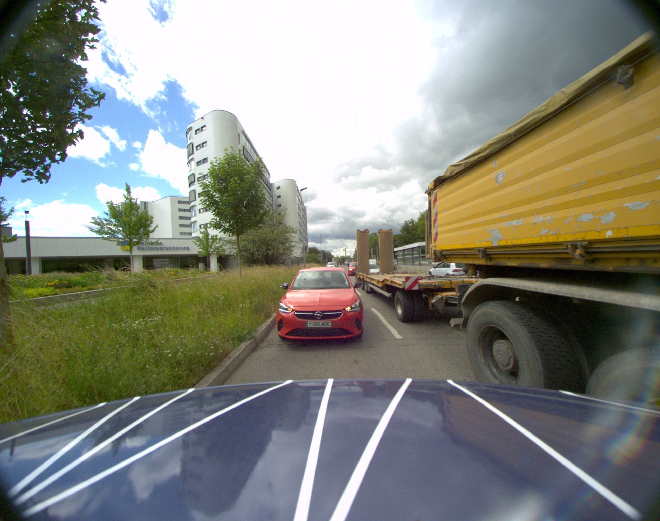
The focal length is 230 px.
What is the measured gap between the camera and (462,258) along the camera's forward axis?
8.92ft

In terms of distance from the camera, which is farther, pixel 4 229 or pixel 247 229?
pixel 4 229

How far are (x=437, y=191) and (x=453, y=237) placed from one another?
780 mm

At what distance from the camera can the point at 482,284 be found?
9.42 ft

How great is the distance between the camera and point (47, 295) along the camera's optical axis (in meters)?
10.3

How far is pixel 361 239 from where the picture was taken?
47.0 ft

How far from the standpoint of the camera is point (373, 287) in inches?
390

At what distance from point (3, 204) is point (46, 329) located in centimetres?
1612

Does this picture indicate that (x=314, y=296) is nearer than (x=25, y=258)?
Yes

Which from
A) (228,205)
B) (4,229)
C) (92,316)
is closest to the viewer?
(92,316)

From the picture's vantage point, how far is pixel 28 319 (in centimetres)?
500

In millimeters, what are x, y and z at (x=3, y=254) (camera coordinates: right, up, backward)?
(-37649, 1036, -26639)

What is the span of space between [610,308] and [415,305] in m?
3.73

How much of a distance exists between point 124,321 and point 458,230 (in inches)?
258

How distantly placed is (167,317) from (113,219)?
49.4 feet

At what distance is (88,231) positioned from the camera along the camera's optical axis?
14607 mm

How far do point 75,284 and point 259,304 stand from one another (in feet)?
42.8

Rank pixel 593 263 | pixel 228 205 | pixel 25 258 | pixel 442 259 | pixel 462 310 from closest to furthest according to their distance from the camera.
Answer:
pixel 593 263
pixel 462 310
pixel 442 259
pixel 228 205
pixel 25 258

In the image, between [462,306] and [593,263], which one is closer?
[593,263]

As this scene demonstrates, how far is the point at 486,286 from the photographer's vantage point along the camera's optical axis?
2867mm

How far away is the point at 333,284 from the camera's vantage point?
613 centimetres

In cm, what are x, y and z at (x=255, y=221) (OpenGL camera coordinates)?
(-390, 216, -1192)

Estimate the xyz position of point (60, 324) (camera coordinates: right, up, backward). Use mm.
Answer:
(-5674, -1295, -4849)
